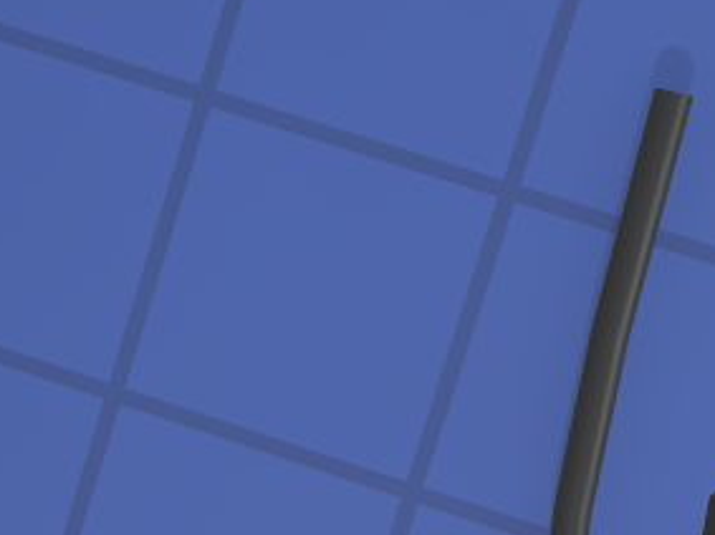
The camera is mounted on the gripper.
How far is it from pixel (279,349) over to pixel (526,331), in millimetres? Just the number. 35
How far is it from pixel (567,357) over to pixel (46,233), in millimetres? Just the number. 76
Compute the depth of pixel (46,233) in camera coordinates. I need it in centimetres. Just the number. 19.5
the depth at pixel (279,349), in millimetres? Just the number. 195
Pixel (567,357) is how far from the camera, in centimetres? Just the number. 19.3
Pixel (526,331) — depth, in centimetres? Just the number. 19.3
